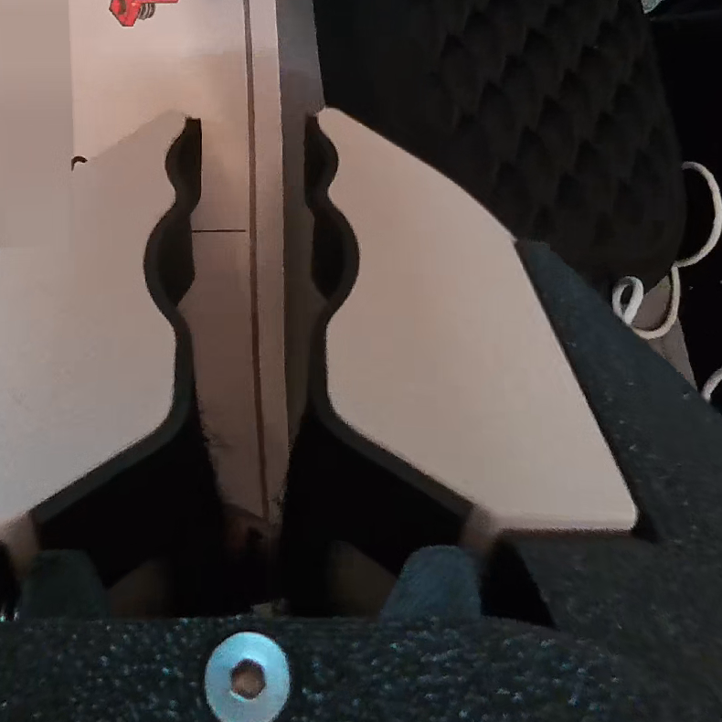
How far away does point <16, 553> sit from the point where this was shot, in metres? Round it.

0.07

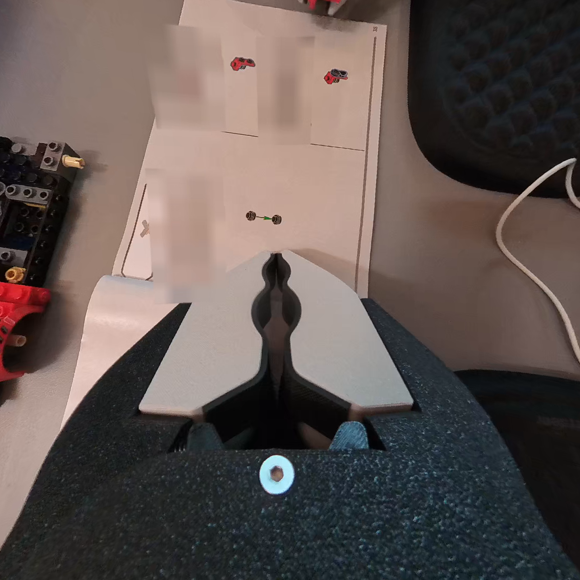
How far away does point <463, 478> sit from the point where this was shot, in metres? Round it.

0.06

